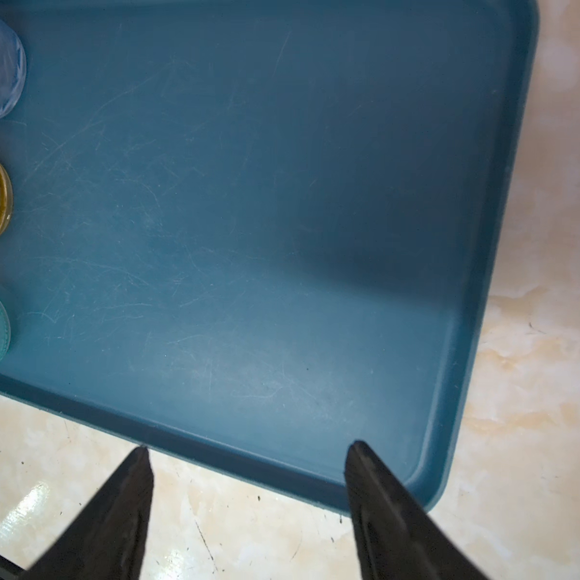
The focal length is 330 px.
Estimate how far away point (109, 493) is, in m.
0.07
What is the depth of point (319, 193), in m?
0.18
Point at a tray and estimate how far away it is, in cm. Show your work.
Location: (249, 251)
Endpoints: (11, 176), (492, 266)
Size in the image = √((492 − 11)² + (266 − 176)²) = 489 px
Real size ≈ 30.6 cm
Distance from the camera = focal length × real size ÷ size in the image = 330 × 30.6 ÷ 489 = 20.7 cm
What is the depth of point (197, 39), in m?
0.20
